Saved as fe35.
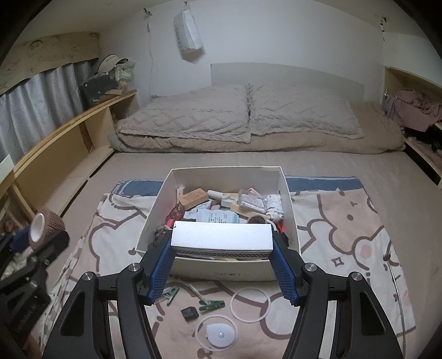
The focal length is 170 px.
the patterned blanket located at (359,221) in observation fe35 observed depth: 15.1 inches.
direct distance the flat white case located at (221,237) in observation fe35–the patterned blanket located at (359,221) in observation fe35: 19.8 inches.
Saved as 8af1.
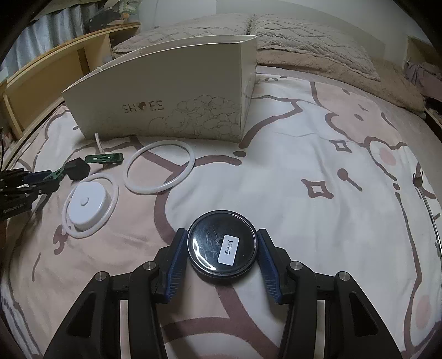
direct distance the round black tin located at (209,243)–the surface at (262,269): 1.5 inches.
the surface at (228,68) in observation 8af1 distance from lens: 4.8 inches.
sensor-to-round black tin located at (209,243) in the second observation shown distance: 4.1 inches.
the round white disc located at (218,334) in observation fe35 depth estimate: 8.8 inches.
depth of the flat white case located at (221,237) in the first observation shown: 3.9 inches.
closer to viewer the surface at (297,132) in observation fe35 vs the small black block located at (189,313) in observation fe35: The small black block located at (189,313) in observation fe35.
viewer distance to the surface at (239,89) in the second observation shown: 5.5 inches.
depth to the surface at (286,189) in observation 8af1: 5.7 inches.
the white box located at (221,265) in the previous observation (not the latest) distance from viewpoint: 10.4 inches.
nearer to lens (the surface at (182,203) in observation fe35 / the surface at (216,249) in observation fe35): The surface at (216,249) in observation fe35.
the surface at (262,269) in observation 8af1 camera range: 3.7 inches.
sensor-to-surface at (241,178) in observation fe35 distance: 18.3 inches.
